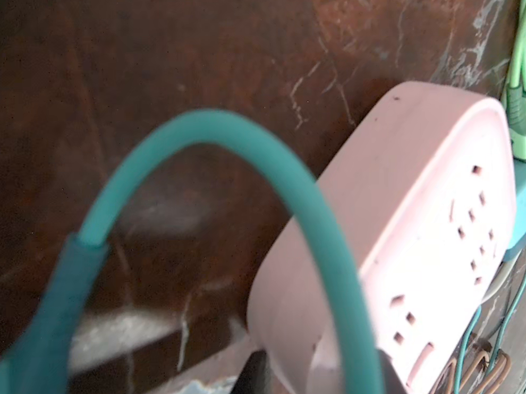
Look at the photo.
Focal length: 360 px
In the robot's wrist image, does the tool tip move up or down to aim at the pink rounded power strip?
Up
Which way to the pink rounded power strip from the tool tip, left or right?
Right
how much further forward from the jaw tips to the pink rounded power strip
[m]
0.014 metres
